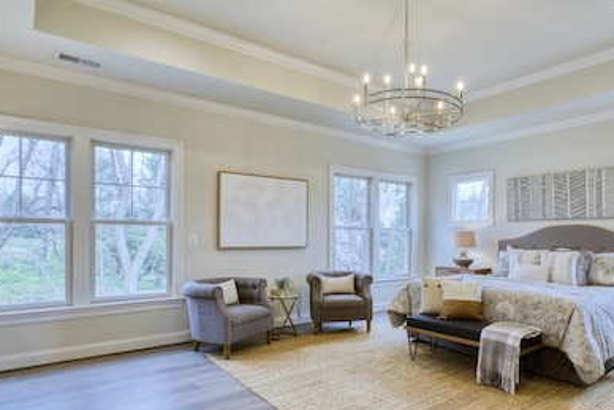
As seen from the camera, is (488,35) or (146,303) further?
(146,303)

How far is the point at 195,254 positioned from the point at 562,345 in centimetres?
393

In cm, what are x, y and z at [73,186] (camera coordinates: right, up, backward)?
(-223, 16, -448)

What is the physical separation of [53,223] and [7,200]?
1.30ft

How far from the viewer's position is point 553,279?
4.35 m

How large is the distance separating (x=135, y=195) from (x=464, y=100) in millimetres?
4265

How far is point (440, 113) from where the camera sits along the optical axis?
3341 millimetres

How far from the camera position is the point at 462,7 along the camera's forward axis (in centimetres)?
344

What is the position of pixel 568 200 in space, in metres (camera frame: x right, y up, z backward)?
(3.46, 0.06, -4.96)

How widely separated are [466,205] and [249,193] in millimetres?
3433

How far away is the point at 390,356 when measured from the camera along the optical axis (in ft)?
13.0

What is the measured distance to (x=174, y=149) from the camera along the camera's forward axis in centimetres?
496

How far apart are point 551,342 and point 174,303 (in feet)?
12.8

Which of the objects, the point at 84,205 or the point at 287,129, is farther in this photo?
the point at 287,129

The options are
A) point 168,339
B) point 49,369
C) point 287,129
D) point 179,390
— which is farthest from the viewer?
point 287,129

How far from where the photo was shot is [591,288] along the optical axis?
3830 millimetres

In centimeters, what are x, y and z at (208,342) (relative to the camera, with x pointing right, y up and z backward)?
(-100, -147, -446)

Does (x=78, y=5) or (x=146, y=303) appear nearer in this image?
(x=78, y=5)

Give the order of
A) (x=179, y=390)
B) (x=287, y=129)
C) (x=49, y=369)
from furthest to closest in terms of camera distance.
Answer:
(x=287, y=129), (x=49, y=369), (x=179, y=390)

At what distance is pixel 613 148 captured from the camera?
15.1 ft

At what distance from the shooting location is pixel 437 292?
3902 mm

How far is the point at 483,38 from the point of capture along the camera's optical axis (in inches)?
155

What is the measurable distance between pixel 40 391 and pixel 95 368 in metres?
0.58
